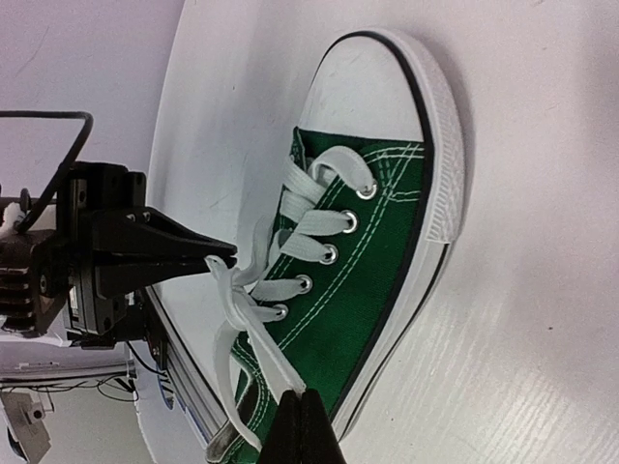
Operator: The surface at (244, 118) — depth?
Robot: Somewhere near 29.0 cm.
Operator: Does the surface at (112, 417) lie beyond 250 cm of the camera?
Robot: nope
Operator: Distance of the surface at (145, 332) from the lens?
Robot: About 50.2 cm.
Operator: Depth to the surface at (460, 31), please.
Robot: Roughly 12.9 cm.
